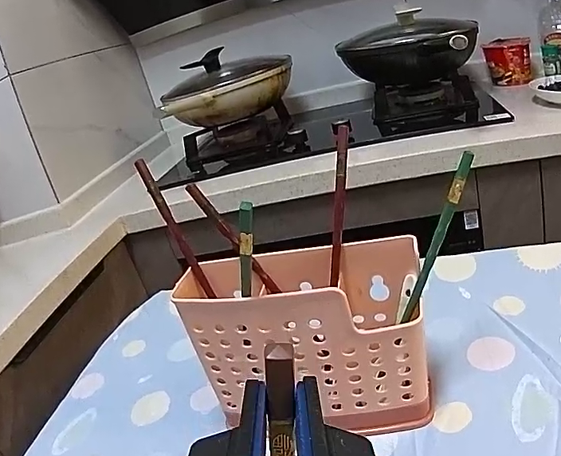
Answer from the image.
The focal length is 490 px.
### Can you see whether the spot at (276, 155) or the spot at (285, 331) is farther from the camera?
The spot at (276, 155) is farther.

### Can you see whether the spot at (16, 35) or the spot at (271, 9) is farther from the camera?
The spot at (271, 9) is farther.

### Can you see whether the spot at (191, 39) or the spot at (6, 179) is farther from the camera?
The spot at (191, 39) is farther.

